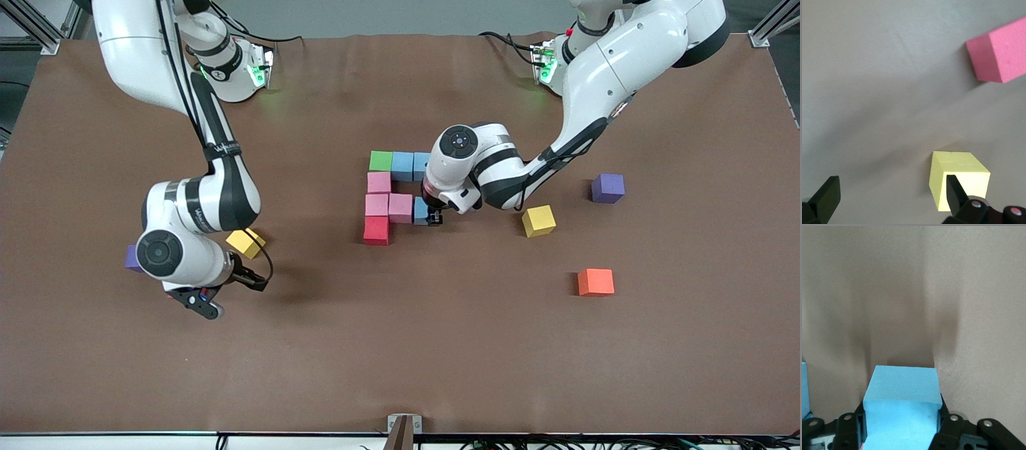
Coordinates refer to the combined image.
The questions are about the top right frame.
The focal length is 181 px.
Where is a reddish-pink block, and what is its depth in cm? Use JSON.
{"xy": [1009, 47], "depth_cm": 19.9}
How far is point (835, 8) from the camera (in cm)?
22.5
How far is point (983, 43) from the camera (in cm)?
21.0
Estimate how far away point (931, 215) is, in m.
0.311
